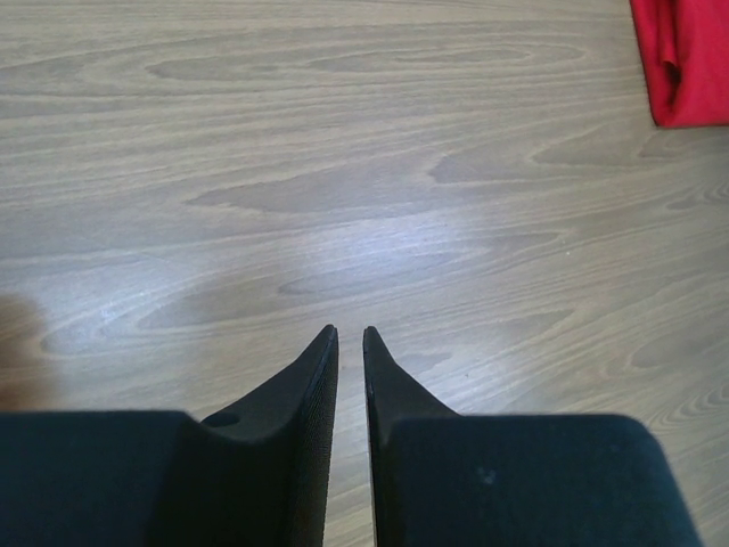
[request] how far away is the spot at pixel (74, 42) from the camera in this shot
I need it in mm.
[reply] 290 millimeters
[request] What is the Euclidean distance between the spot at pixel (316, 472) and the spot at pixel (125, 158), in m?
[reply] 0.281 meters
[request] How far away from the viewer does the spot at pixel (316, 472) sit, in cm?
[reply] 9.6 centimeters
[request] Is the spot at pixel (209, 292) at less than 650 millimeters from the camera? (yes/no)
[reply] yes
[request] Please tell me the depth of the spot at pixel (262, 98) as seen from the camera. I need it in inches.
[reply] 13.0 inches
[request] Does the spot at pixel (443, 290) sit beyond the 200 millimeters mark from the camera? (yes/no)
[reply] yes
